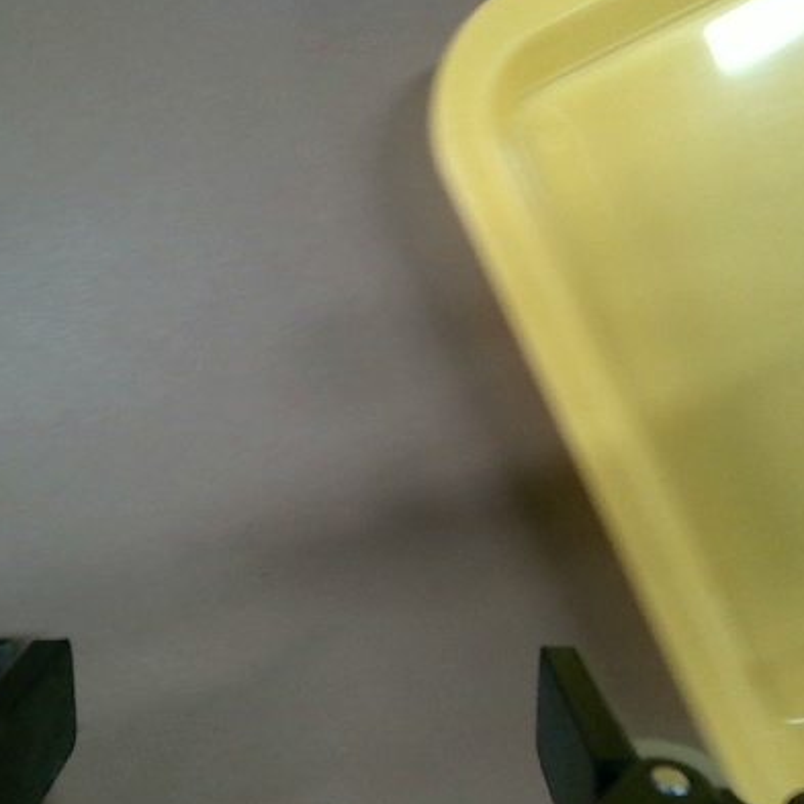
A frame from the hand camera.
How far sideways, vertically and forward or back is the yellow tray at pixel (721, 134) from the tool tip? Should be 0.118 m to the right, 0.122 m up and 0.085 m forward.
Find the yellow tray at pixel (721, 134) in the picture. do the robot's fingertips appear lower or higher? The robot's fingertips are lower in the picture.
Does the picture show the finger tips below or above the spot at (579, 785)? The finger tips appear above the spot at (579, 785) in the picture.
